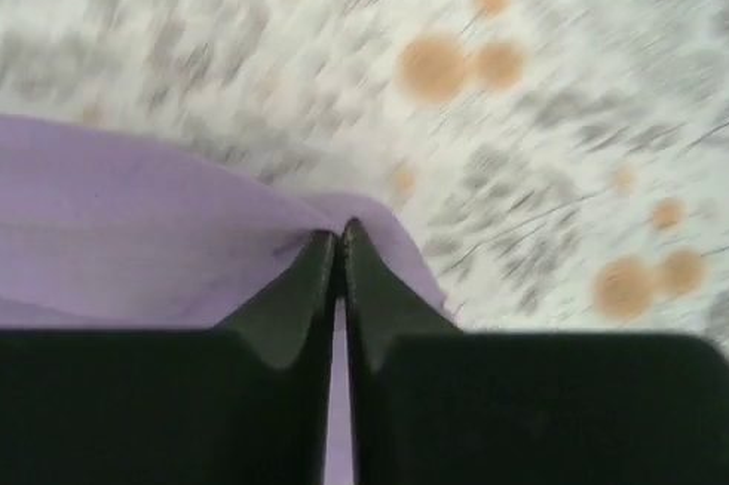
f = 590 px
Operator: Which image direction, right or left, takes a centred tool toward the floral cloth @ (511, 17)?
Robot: right
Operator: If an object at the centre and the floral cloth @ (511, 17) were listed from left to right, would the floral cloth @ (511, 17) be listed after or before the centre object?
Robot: after
